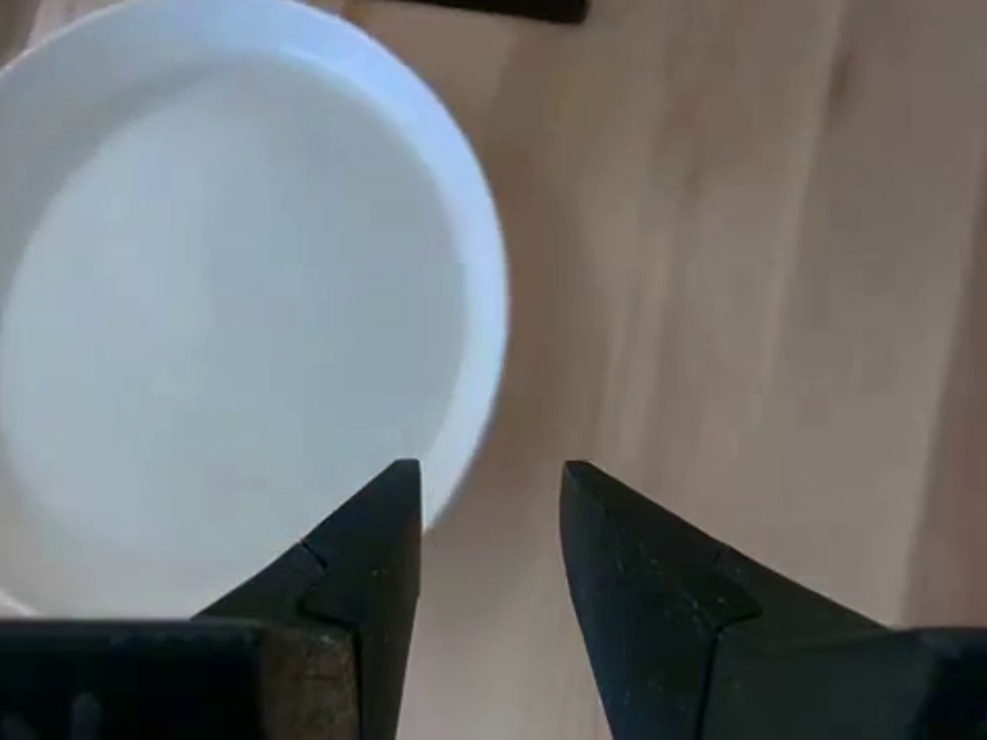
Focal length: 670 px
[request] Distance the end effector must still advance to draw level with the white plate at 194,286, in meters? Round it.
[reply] 0.11m or so.
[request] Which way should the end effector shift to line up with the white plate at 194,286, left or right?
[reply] It's left for the white plate at 194,286.
